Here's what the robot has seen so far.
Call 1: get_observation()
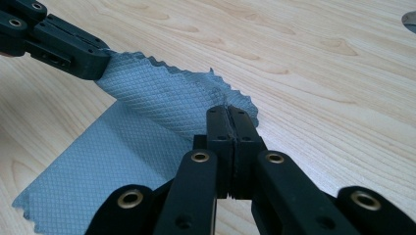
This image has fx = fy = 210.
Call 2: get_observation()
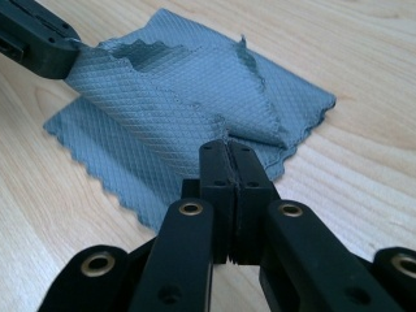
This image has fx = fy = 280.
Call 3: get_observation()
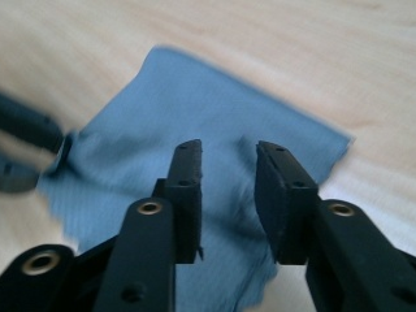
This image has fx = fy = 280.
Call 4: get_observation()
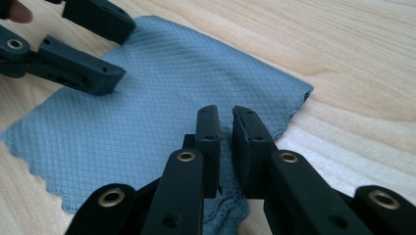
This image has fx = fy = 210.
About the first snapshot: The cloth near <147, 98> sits 11.7 cm from the camera.
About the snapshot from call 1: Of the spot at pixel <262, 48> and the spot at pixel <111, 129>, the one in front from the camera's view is the spot at pixel <111, 129>.
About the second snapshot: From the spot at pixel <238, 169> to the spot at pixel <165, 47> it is 11.5 cm.
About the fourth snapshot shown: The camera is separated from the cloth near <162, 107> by 11.2 cm.
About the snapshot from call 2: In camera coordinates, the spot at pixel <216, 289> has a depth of 11.8 cm.
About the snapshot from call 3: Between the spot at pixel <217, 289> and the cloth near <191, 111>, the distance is 9.3 cm.
